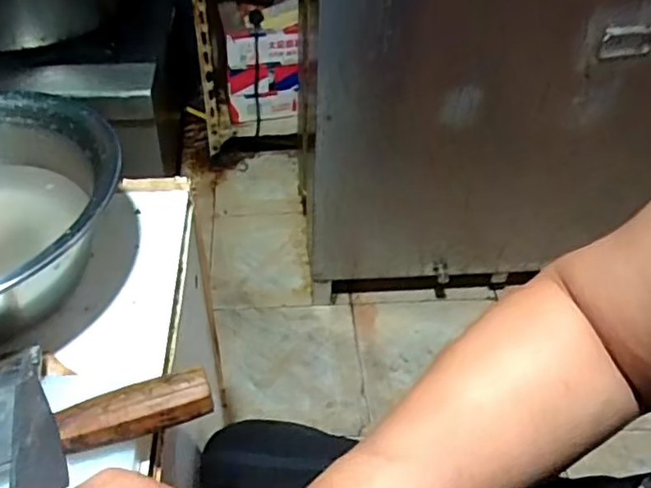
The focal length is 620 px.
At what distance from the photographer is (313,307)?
1.33 metres

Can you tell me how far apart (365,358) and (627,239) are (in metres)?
0.94

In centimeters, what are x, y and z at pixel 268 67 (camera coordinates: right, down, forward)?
(-15.1, -46.6, 160.9)

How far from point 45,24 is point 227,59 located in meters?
0.47

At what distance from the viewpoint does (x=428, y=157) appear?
3.579ft

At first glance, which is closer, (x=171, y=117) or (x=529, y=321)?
(x=529, y=321)

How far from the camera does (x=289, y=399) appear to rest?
3.707ft

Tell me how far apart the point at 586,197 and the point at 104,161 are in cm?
102.3

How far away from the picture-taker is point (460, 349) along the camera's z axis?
12.78 inches

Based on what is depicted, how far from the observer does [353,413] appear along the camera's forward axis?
1.11m

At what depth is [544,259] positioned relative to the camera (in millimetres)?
1322

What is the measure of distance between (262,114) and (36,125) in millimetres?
1185

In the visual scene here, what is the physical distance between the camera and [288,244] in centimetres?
147.0

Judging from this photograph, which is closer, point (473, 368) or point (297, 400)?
point (473, 368)

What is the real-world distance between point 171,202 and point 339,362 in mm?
732

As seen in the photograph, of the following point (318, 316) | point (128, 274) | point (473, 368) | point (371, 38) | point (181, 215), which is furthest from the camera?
point (318, 316)

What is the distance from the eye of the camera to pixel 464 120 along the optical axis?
1.07 meters

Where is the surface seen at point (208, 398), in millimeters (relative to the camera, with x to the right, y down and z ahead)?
(-67, 88, 349)

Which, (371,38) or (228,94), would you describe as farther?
(228,94)

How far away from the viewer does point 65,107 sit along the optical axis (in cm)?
49.7

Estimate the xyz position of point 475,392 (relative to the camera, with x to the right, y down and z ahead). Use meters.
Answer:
(0.068, 0.068, 0.297)

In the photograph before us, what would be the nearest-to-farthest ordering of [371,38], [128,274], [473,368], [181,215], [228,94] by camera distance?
[473,368], [128,274], [181,215], [371,38], [228,94]

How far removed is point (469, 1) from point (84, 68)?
2.559ft
